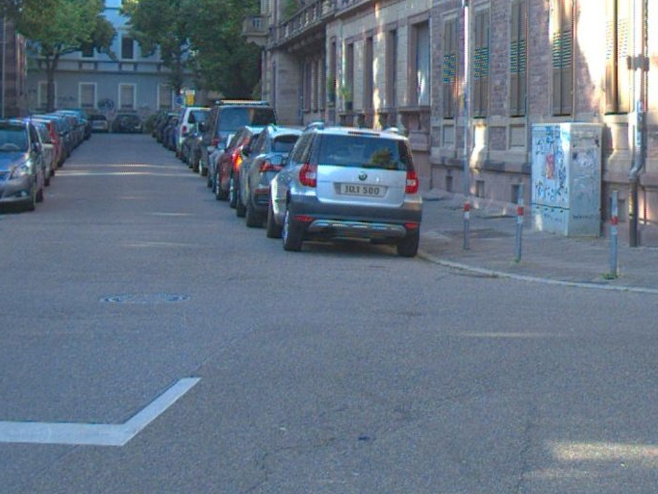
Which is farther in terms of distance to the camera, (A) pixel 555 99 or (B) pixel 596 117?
(A) pixel 555 99

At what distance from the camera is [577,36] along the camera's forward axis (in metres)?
24.3

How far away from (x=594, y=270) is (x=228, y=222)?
7062mm

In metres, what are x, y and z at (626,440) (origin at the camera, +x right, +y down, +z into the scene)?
(1.35, 0.85, 7.04)

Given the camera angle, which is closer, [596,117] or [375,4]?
[596,117]

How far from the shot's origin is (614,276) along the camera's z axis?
1479cm

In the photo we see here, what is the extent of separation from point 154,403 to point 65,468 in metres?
1.41

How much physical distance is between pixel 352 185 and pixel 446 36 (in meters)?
14.1

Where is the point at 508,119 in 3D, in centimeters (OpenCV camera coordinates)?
(329, -223, 2855)

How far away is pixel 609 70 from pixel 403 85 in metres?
16.0

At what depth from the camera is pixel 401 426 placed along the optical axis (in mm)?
7453

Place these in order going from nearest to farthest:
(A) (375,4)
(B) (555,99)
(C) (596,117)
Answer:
(C) (596,117) → (B) (555,99) → (A) (375,4)

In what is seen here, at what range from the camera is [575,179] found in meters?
22.7

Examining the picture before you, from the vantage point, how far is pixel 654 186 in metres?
21.0

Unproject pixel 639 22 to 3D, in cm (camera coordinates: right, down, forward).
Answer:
(434, -300, 2145)

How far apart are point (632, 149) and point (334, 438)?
49.9ft

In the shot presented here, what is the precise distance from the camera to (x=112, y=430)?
737 cm

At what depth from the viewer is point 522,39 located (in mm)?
27672

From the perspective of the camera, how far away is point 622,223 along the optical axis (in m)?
21.6

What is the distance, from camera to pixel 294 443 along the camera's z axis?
708 centimetres

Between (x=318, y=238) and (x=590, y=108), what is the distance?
5.18 m

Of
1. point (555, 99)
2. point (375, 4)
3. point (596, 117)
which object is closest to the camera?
point (596, 117)
